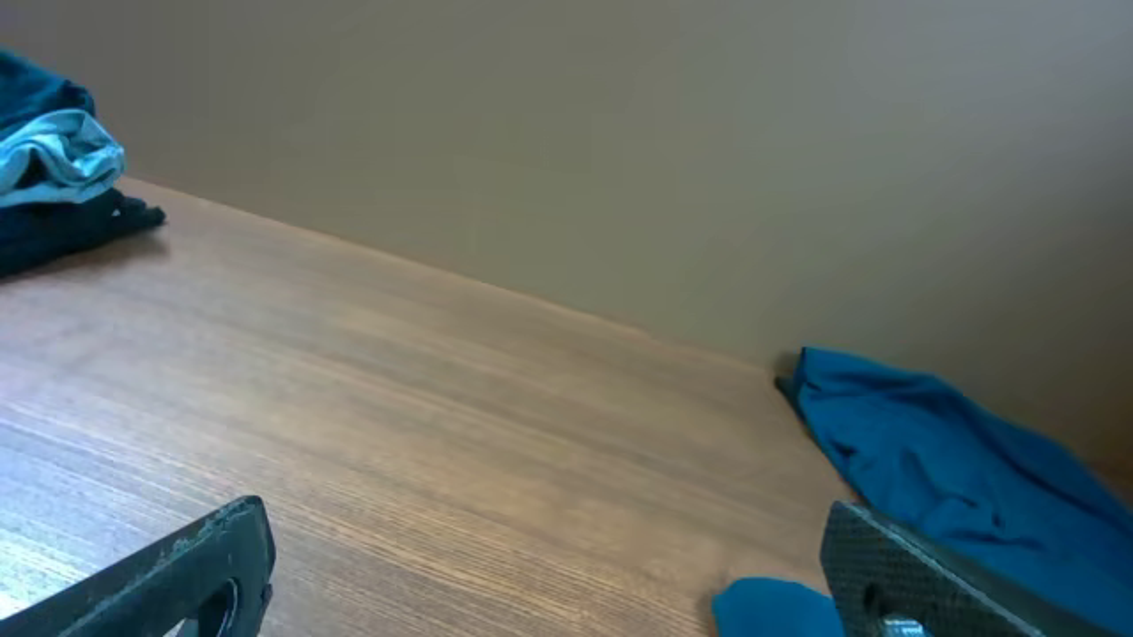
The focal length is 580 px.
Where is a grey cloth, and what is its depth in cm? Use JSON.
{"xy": [61, 153], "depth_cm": 47.5}
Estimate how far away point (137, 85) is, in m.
0.646
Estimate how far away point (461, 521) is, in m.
0.333
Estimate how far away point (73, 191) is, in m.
0.490
